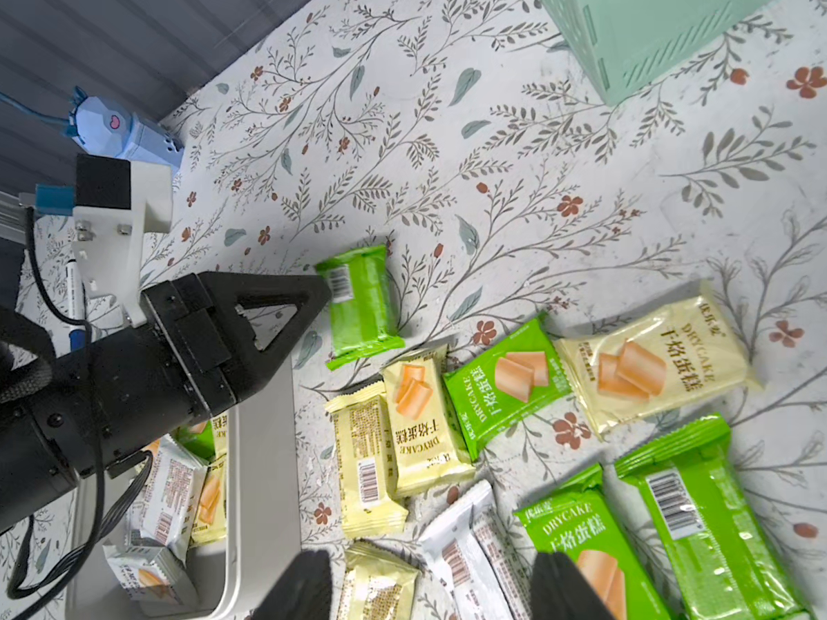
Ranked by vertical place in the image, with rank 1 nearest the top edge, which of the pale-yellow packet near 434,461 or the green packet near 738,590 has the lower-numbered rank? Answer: the pale-yellow packet
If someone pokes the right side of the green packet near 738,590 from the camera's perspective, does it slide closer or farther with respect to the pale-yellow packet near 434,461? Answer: closer
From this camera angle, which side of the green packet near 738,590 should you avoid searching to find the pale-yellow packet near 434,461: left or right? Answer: right
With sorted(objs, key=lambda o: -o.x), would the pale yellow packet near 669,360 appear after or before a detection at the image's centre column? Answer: before
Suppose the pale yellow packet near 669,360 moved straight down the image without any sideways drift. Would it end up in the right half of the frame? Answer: yes
